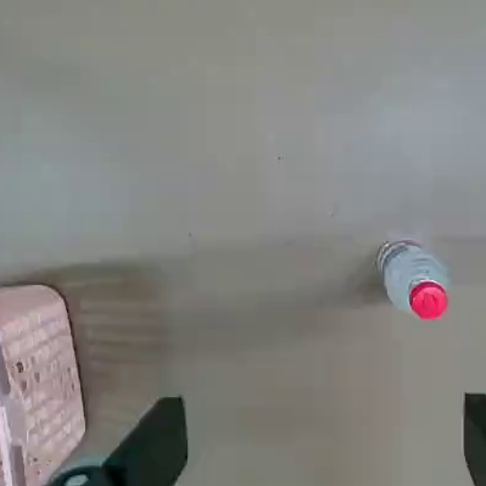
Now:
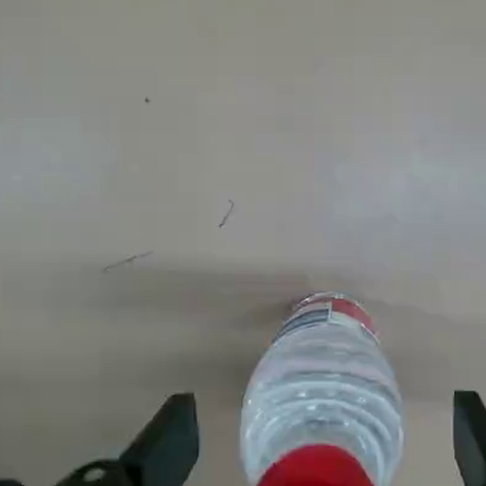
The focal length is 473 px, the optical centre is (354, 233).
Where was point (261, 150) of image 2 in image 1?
[347, 171]
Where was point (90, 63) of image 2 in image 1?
[247, 146]
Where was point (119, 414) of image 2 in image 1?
[305, 322]
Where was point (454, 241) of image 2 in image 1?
[459, 197]
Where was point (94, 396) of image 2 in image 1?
[290, 316]
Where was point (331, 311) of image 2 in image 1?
[406, 245]
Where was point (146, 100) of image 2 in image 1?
[281, 158]
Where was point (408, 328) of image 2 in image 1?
[443, 247]
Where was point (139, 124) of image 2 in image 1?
[280, 172]
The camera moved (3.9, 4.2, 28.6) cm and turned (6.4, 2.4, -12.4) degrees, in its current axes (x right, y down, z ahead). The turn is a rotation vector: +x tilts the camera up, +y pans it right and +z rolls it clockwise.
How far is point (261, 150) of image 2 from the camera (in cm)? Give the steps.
Same point in image 1: (347, 171)
Lens distortion: small
With the camera's turn undone = (347, 171) rotated by (-6.4, -2.4, 12.4) degrees = (335, 222)
Shift in x = 335 − 261 = 74 px
Pixels from centre = 335 − 354 = -19 px
Depth = (focal length × move right − pixels from centre × move ahead) ÷ shift = (473 × 3.9 − (-19) × 28.6) ÷ 74 = (1844.7 − (-543.4)) ÷ 74 = 2388.1 ÷ 74 = 32.3 cm
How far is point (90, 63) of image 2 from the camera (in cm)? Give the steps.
Same point in image 1: (247, 146)
Lens distortion: small
With the camera's turn undone = (247, 146) rotated by (-6.4, -2.4, 12.4) degrees = (244, 176)
Shift in x = 244 − 90 = 154 px
Pixels from centre = 244 − 354 = -110 px
Depth = (focal length × move right − pixels from centre × move ahead) ÷ shift = (473 × 3.9 − (-110) × 28.6) ÷ 154 = (1844.7 − (-3146)) ÷ 154 = 4990.7 ÷ 154 = 32.4 cm
